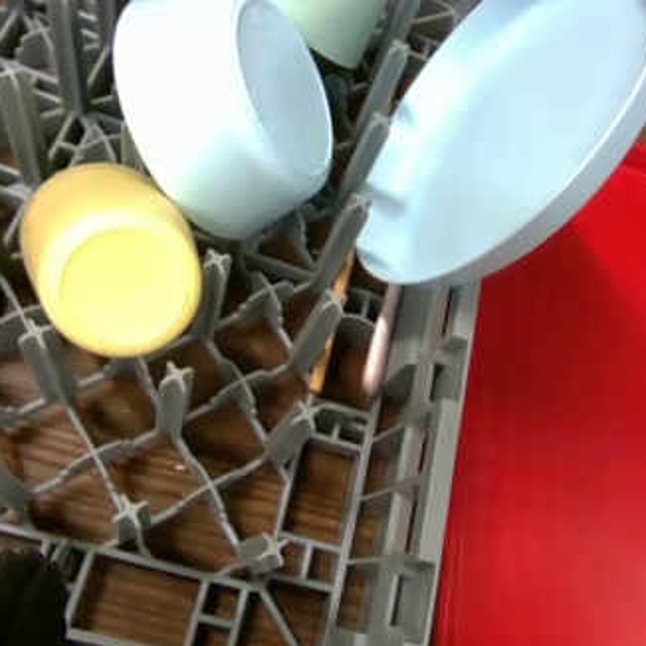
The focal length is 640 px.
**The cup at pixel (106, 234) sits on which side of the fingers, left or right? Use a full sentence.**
With respect to the fingers, the cup at pixel (106, 234) is located on the left.

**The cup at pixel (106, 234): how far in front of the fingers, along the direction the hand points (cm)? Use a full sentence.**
The forward distance from the fingertips along the gripper's pointing direction to the cup at pixel (106, 234) is 15.0 centimeters.

